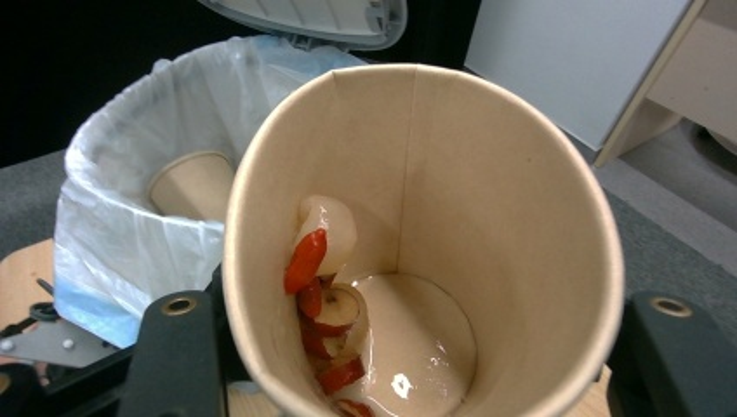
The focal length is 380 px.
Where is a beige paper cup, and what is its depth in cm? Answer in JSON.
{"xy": [459, 176], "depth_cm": 12.7}
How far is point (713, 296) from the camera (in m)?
1.124
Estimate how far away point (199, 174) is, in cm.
30.3
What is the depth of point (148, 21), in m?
1.130
